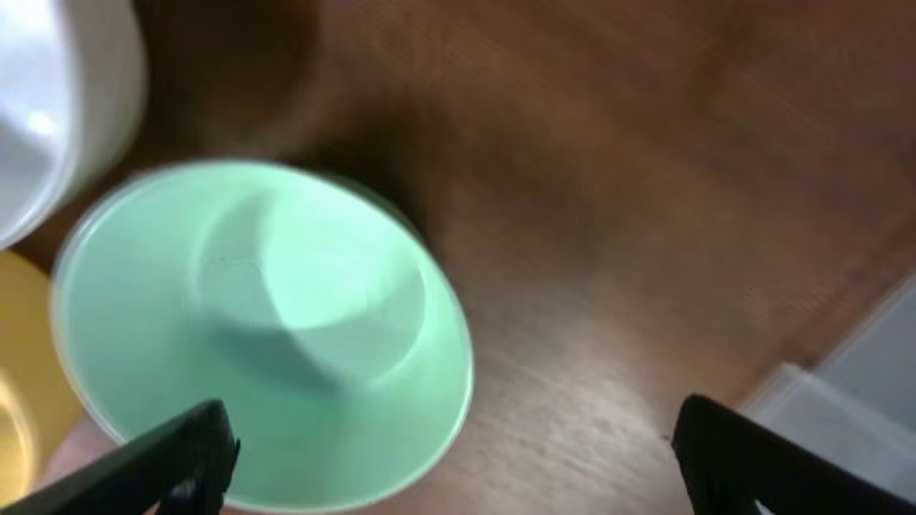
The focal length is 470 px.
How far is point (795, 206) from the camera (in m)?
0.16
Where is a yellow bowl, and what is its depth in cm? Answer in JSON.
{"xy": [39, 402], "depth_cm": 15.3}
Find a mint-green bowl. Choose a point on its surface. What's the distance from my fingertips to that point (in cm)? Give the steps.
Where the fingertips would meet: pixel (455, 423), depth ≈ 9.5 cm
Mint-green bowl: pixel (255, 293), depth ≈ 17.6 cm
Ahead = object depth - fingertip depth = 17.6 - 9.5 = 8.1 cm
Right of the fingertips ≈ -7.7 cm
Down from the fingertips ≈ -2.0 cm
Total distance = sqrt(ahead^2 + right^2 + down^2) = sqrt(8.1^2 + (-7.7)^2 + (-2.0)^2) = 11.4 cm
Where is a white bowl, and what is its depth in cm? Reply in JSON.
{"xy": [72, 47], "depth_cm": 10.6}
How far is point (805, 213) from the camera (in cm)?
16.4
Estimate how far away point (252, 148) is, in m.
0.16
